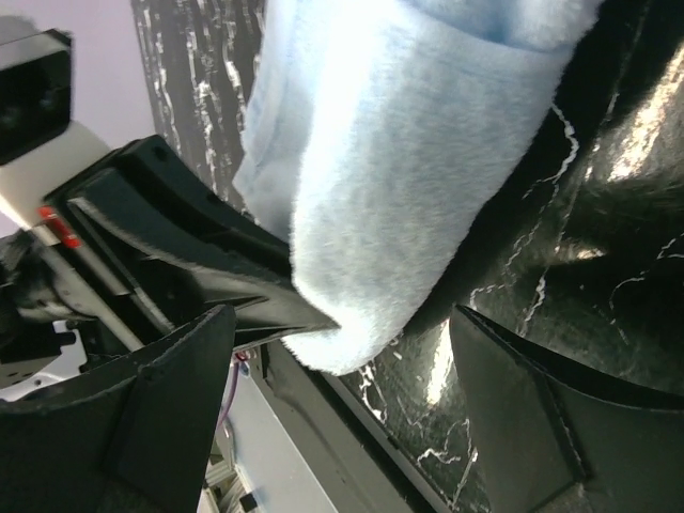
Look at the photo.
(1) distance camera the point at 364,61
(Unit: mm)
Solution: The point at 364,61 is at a depth of 106 millimetres.
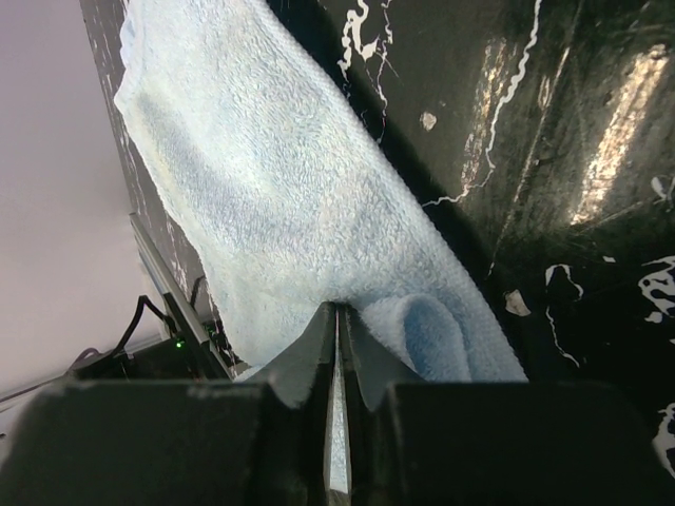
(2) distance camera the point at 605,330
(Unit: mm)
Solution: The point at 605,330 is at a depth of 80 millimetres.
